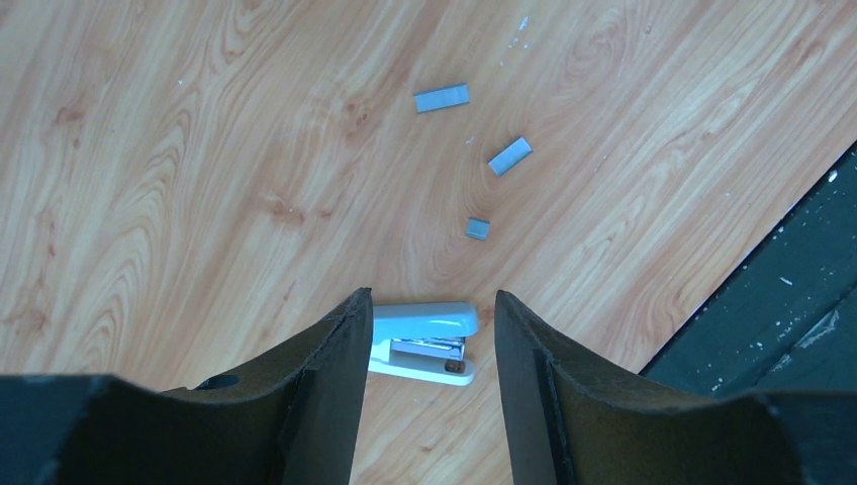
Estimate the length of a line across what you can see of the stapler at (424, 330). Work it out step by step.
Actual size ≈ 5.4 cm
Edges: (421, 379), (426, 303)
Size in the image = √((426 - 421)² + (379 - 303)²) = 76 px
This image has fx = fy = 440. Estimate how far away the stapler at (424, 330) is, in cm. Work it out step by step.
Distance = focal length · actual size / size in the image = 440 · 5.4 / 76 = 31.3 cm
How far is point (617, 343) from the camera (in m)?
0.318
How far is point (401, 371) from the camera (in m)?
0.312
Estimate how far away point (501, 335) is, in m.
0.130
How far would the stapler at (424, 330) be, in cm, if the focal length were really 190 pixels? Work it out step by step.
Distance = focal length · actual size / size in the image = 190 · 5.4 / 76 = 13.5 cm
